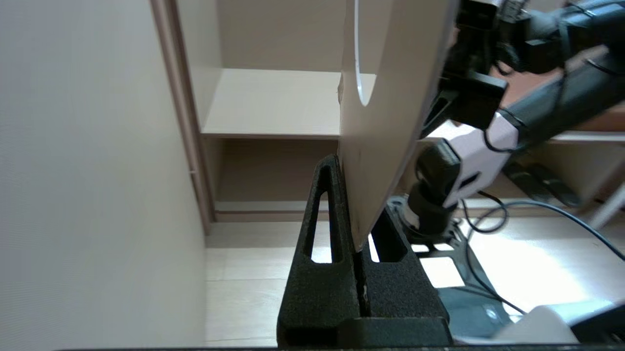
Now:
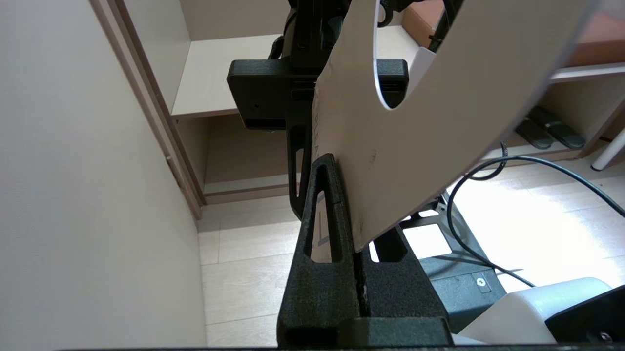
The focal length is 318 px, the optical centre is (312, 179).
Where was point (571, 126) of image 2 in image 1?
[568, 185]
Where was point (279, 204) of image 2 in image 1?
[286, 228]
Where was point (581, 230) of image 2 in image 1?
[576, 285]
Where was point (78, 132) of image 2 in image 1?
[134, 138]
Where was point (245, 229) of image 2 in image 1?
[252, 250]
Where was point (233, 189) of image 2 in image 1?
[244, 210]
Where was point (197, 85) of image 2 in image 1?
[226, 108]
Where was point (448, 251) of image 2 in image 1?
[461, 284]
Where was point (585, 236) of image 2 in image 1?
[580, 291]
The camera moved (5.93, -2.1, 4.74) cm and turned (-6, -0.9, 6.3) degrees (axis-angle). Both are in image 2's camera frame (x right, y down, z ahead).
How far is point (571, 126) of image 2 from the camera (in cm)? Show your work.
Same point in image 1: (568, 185)
Lens distortion: small
With the camera's turn undone = (568, 185) rotated by (6, 0.9, -6.3) degrees = (576, 122)
Parallax in x = 576 − 571 = 5 px, too small to triangulate
Depth by eye ≈ 121.1 cm
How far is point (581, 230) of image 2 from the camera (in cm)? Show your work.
Same point in image 1: (576, 285)
Lens distortion: small
With the camera's turn undone = (576, 285) rotated by (6, 0.9, -6.3) degrees = (586, 221)
Parallax in y = 221 − 230 = -9 px, too small to triangulate
Depth by eye ≈ 106.5 cm
